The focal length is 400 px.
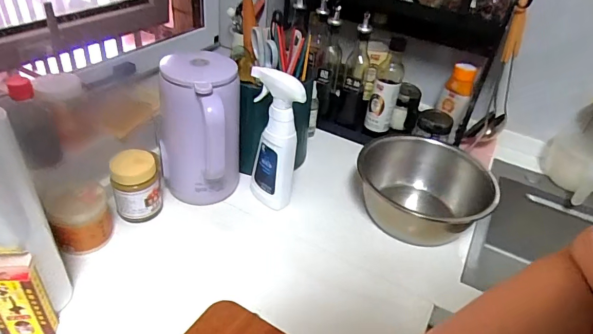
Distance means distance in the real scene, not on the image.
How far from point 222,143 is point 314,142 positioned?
404 millimetres

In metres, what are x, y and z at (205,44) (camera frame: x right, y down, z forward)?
(-0.241, -0.324, 1.073)

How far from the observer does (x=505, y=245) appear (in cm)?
100.5

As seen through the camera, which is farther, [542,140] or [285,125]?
[542,140]

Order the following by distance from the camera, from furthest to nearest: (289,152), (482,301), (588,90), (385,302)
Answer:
(588,90)
(289,152)
(385,302)
(482,301)

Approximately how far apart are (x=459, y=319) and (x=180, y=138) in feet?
1.817

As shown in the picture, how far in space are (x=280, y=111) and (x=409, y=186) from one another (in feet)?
1.199

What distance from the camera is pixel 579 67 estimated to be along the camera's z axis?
94.9 cm

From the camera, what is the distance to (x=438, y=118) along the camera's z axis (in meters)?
0.969

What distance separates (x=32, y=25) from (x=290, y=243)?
0.688 metres

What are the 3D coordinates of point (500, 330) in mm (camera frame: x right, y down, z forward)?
(172, 138, 340)

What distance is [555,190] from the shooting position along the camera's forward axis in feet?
3.056

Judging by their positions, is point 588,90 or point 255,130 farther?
point 588,90

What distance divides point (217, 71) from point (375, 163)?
1.277ft

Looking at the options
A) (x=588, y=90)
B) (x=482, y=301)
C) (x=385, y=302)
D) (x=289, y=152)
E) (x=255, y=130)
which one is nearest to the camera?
(x=482, y=301)

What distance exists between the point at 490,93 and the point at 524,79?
0.076m

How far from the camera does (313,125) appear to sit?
1001 millimetres

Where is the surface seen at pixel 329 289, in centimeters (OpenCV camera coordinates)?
(5.3, 19.8, 65.2)

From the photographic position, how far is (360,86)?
96.1 centimetres

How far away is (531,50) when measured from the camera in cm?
90.0

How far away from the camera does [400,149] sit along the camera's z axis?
0.851 meters

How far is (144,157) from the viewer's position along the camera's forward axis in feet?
2.294
